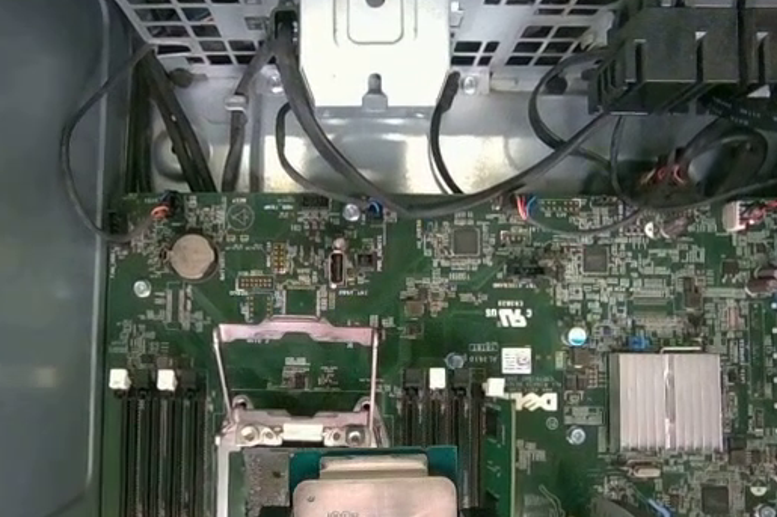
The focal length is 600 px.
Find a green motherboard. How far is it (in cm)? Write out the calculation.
Pixel: (504, 317)
Edge pixels: (112, 389), (775, 401)
Span in the image = √((775 - 112)² + (401 - 389)²) = 663 px
Actual span ≈ 28.9 cm
Distance = focal length · actual span / span in the image = 600 · 28.9 / 663 = 26.2 cm
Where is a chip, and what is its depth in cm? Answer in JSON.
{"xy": [463, 244], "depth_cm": 26.9}
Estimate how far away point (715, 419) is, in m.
0.250
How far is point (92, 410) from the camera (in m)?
0.262
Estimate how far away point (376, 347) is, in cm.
26.6
